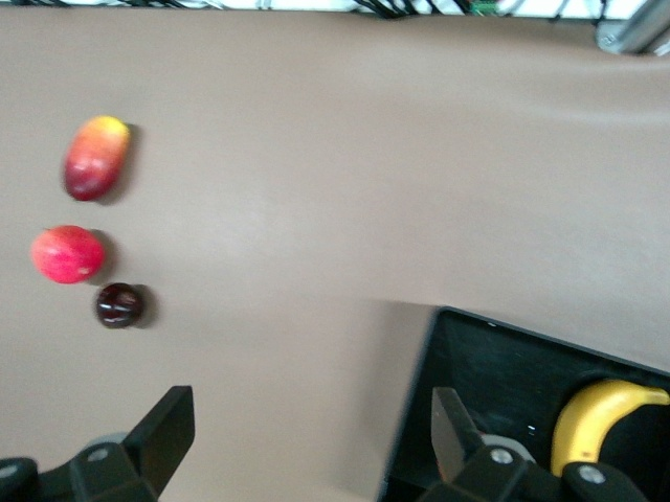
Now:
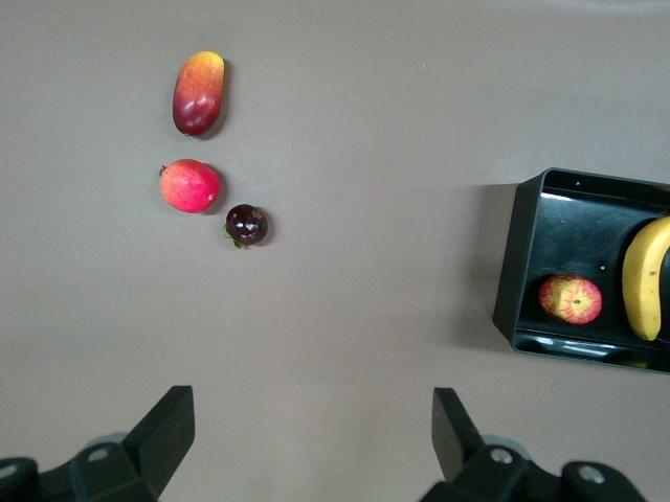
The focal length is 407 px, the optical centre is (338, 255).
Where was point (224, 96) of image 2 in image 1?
[127, 163]
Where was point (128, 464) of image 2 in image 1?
on the gripper
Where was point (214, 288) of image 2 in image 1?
[86, 365]
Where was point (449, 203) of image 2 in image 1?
[350, 316]
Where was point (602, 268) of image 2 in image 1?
[531, 428]
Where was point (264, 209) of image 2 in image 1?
[149, 289]
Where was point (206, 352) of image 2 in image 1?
[66, 435]
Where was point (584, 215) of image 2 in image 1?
[511, 358]
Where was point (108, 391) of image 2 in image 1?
out of view
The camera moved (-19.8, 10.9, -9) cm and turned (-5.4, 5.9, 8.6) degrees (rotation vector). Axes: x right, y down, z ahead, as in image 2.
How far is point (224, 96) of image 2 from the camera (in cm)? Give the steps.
Match in image 1: (127, 163)
Lens distortion: small
Without the rotation = (127, 163) rotated by (5.4, -5.9, -8.6) degrees = (49, 154)
Parallax in x = 49 - 224 = -175 px
Pixels from centre = 49 - 338 = -289 px
Depth = (focal length * move right - pixels from centre * move ahead) / parallax = (407 * (-19.8) - (-289) * (-9)) / (-175) = (-8058.6 - 2601) / (-175) = -10659.6 / (-175) = 60.9 cm
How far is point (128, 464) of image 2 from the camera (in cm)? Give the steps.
Match in image 1: it moves with the camera, so can't triangulate
Depth by eye ~ 10.0 cm
